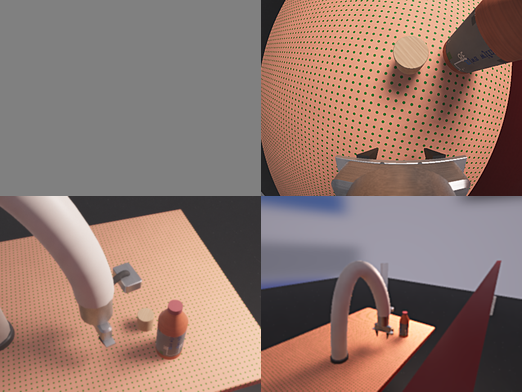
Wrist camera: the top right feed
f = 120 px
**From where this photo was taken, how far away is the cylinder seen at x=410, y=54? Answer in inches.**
The depth is 5.0 in.

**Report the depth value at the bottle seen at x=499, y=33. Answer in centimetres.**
The depth is 5.0 cm.

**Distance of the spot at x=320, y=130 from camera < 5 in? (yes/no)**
no

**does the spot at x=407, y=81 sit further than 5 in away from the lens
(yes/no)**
yes

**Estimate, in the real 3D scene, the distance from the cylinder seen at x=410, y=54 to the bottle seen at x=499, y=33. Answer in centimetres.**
Straight line: 9.4 cm.

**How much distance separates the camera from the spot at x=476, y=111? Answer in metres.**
Around 0.166 m.

